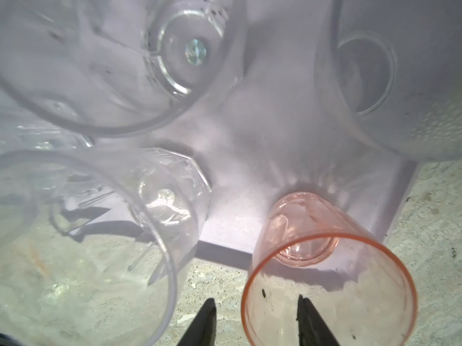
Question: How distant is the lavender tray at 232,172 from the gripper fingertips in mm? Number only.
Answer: 89

